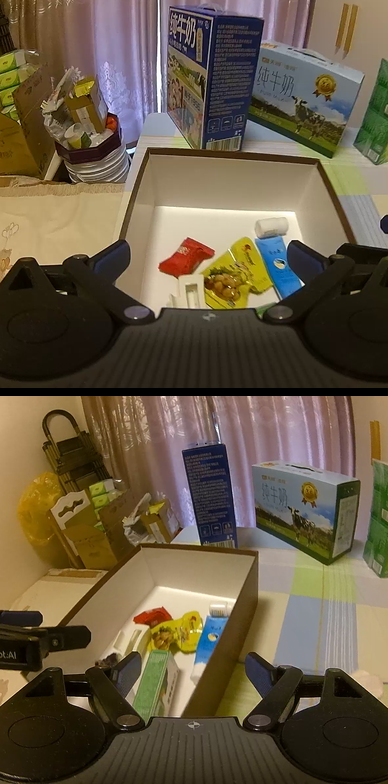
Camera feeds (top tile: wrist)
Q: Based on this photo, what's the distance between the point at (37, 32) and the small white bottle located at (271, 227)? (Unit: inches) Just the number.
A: 65.4
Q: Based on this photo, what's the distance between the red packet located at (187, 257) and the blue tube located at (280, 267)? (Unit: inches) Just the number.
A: 5.1
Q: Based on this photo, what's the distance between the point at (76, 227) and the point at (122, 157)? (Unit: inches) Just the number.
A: 17.1
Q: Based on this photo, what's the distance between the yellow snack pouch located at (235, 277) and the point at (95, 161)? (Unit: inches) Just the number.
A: 32.1
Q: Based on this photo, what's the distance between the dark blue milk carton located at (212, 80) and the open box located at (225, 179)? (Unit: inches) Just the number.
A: 6.2
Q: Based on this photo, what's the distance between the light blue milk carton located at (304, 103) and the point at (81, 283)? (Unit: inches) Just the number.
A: 21.7
